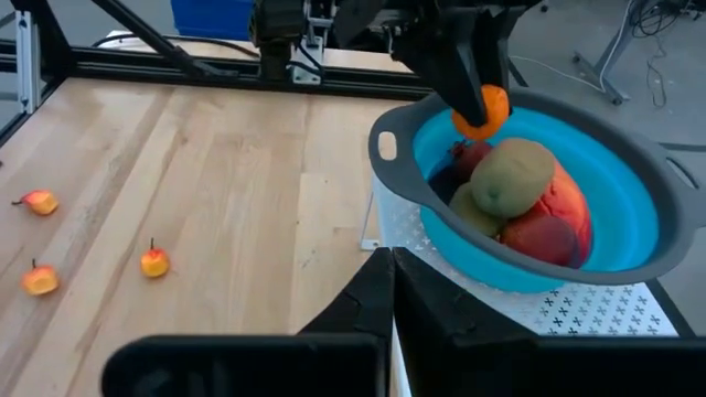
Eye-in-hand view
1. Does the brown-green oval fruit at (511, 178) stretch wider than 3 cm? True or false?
true
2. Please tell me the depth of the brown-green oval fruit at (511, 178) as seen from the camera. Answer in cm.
approx. 22.8 cm
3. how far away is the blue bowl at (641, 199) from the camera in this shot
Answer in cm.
approx. 26.7 cm
